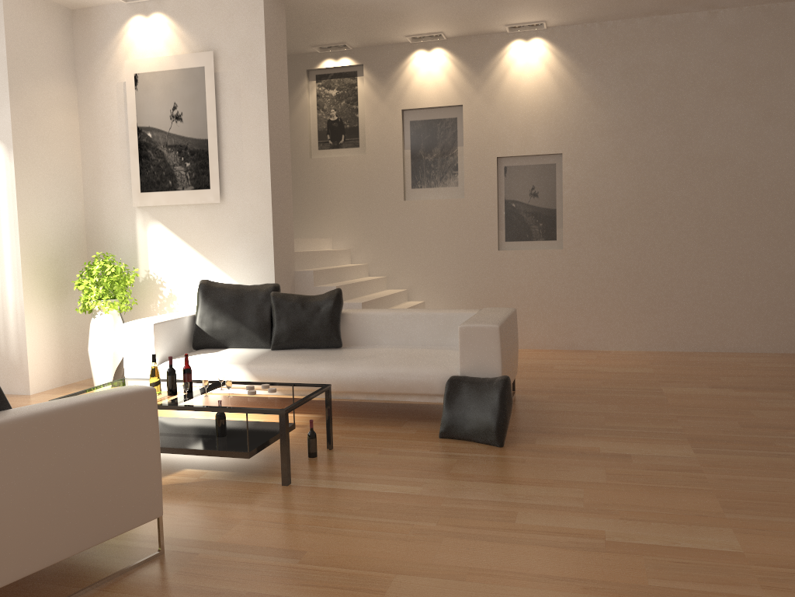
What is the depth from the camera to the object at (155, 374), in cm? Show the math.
Edges: (153, 353), (156, 394)
Real span across the line of sight ≈ 25.4 cm
Span in the image = √((156 − 153)² + (394 − 353)²) = 41 px
Focal length ≈ 690 px
Distance = focal length × real span ÷ span in the image = 690 × 25.4 ÷ 41 = 427.5 cm
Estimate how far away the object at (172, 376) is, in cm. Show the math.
Edges: (170, 356), (172, 396)
Real span across the line of sight ≈ 24.6 cm
Span in the image = √((172 − 170)² + (396 − 356)²) = 40 px
Distance = focal length × real span ÷ span in the image = 690 × 24.6 ÷ 40 = 424.4 cm
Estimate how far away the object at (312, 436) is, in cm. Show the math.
Edges: (311, 419), (312, 457)
Real span across the line of sight ≈ 24.0 cm
Span in the image = √((312 − 311)² + (457 − 419)²) = 38 px
Distance = focal length × real span ÷ span in the image = 690 × 24.0 ÷ 38 = 435.8 cm
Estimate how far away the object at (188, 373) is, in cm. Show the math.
Edges: (186, 353), (188, 393)
Real span across the line of sight ≈ 24.9 cm
Span in the image = √((188 − 186)² + (393 − 353)²) = 40 px
Distance = focal length × real span ÷ span in the image = 690 × 24.9 ÷ 40 = 429.5 cm
